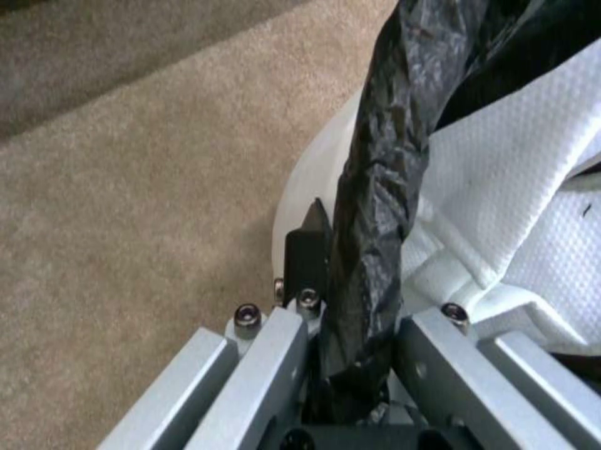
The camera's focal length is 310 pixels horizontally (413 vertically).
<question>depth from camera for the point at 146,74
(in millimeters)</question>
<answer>Close to 414 millimeters.</answer>
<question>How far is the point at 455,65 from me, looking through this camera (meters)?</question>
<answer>Approximately 0.084 meters.</answer>
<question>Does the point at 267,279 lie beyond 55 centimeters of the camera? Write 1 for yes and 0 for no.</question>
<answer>0</answer>
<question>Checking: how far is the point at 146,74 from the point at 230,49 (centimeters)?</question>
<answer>Around 12.7 centimeters, point to point.</answer>
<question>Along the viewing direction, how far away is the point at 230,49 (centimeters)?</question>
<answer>That's 46.9 centimeters.</answer>
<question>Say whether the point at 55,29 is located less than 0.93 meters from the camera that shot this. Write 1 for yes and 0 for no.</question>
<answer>1</answer>
